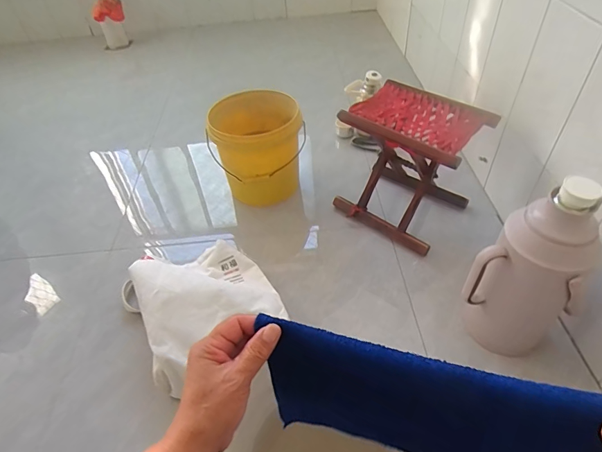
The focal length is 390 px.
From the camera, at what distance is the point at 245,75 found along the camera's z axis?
6.396 ft

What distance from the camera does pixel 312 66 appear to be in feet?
5.895

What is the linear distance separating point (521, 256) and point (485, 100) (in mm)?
655

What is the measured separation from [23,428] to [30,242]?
2.282 ft

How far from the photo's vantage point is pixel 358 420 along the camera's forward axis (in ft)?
1.272

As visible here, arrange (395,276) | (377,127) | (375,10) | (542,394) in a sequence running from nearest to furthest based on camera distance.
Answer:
1. (542,394)
2. (377,127)
3. (395,276)
4. (375,10)

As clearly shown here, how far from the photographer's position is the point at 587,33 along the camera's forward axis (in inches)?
28.59

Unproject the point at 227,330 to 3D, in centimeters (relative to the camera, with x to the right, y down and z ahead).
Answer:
(-6.6, 9.3, 34.7)

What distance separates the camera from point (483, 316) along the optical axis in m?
0.818

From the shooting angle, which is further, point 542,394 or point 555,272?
point 555,272

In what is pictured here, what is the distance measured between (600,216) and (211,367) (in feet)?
2.545

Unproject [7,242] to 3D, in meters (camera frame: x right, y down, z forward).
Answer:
(-0.936, 0.052, 1.239)

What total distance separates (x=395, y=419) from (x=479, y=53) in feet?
3.700

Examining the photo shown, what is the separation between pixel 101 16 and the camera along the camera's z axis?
194.4cm

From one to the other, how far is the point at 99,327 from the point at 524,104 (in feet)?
3.798

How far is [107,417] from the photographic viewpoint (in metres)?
0.817

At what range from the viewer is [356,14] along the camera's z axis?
2320 millimetres

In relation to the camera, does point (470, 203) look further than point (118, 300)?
Yes

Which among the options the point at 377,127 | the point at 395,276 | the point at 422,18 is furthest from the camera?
the point at 422,18

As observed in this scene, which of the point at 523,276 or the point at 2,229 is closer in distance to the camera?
the point at 523,276

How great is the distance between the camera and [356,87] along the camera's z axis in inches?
53.44

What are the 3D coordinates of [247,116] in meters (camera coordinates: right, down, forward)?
(-0.156, -0.321, 1.138)

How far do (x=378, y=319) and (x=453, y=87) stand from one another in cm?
88.2
